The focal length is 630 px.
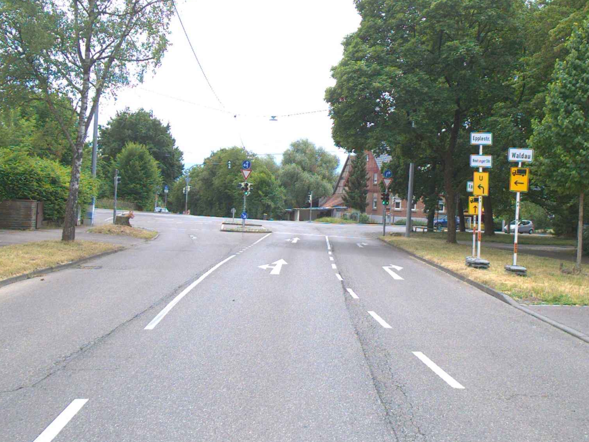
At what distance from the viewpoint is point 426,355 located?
708 cm

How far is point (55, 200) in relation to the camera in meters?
29.2

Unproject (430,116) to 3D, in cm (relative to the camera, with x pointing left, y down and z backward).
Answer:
(-757, -551, -3499)

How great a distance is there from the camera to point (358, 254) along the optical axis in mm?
24598

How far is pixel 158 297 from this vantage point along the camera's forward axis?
36.5 ft

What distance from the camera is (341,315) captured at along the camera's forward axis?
971 cm

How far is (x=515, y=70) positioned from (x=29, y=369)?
94.9 ft

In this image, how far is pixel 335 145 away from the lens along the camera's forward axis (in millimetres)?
35794

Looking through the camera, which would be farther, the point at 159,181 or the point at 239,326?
the point at 159,181

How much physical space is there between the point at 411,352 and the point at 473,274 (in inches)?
360

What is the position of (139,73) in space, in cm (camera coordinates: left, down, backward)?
(545, -494, -2212)

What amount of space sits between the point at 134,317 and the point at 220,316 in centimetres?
123

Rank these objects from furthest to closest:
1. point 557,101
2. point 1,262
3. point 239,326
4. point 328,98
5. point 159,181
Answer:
point 159,181 > point 328,98 > point 557,101 > point 1,262 > point 239,326

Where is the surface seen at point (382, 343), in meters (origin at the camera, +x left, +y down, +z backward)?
(-1.08, 1.43, -7.73)

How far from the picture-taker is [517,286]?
43.9 feet

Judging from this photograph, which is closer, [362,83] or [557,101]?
[557,101]

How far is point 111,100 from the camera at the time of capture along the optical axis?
21.7 metres

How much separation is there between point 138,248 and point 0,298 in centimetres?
1193

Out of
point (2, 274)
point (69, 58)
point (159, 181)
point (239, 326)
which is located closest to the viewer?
point (239, 326)

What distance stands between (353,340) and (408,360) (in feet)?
3.99

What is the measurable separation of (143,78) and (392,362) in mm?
17925

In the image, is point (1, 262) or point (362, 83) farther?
point (362, 83)

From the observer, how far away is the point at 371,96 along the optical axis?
28792 mm
